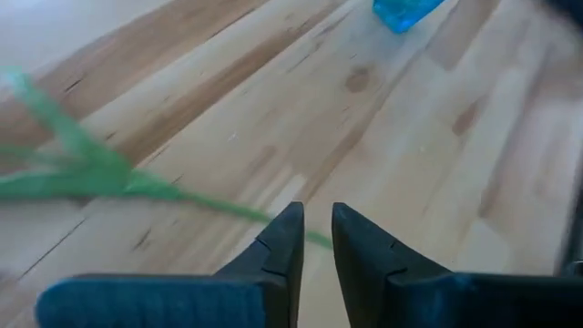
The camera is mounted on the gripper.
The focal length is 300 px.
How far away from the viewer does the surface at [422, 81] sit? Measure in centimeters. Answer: Depth: 29.5 cm.
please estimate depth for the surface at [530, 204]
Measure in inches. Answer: It's 11.3 in away.
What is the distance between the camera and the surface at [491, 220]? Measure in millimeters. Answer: Roughly 265 mm.
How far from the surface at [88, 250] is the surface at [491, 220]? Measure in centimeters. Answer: About 30.9 cm.
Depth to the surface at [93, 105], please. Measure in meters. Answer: Approximately 0.186 m.
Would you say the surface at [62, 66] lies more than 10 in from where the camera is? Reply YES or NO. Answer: NO
